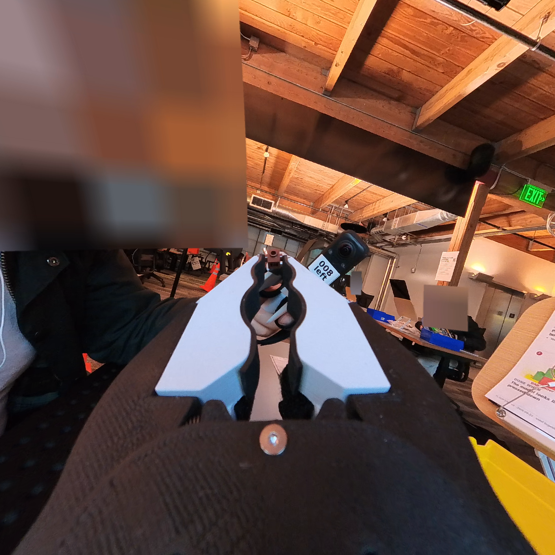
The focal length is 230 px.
Compute the depth of the spot at 462,86 in camera coordinates. A rough figure will do. Tell me briefly. It's roughly 2.3 meters from the lens.
How far back from the lens is the spot at 538,469? A rough figure will do. Tell me briefly. Around 1.9 meters.
Report the depth difference of the spot at 538,120 with respect to the spot at 300,359. A rough figure will do. Tell me briefly. Looks like 2.6 meters.
Depth reading at the spot at 38,355? A rough figure will do. Tell me briefly. 0.3 meters from the camera.
Report the depth value at the spot at 553,146. A rough figure will do. Tell me briefly. About 3.0 meters.
Report the depth value at the spot at 411,137. A rough figure will do. Tell me briefly. 3.0 meters from the camera.
Measure the spot at 38,355 to the spot at 300,359, straight line. A rough figure will do. Tell me briefly. approx 0.4 meters
